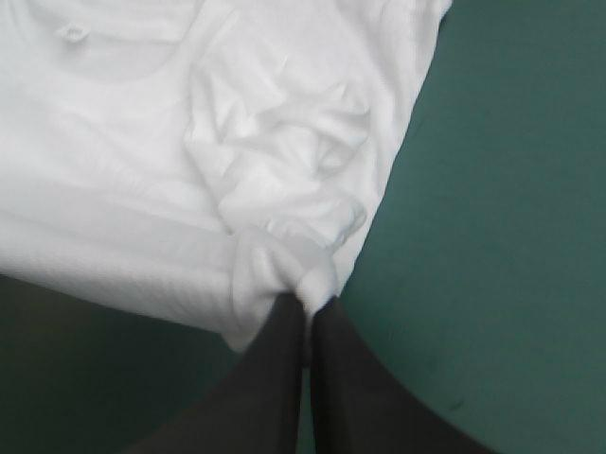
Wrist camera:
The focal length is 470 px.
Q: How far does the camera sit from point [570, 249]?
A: About 9.8in.
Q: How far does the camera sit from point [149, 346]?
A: About 10.1in.
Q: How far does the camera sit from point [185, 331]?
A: About 10.0in.
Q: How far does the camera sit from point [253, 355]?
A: About 3.4in.
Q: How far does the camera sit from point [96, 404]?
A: About 10.0in.
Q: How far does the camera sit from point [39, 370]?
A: About 10.2in.
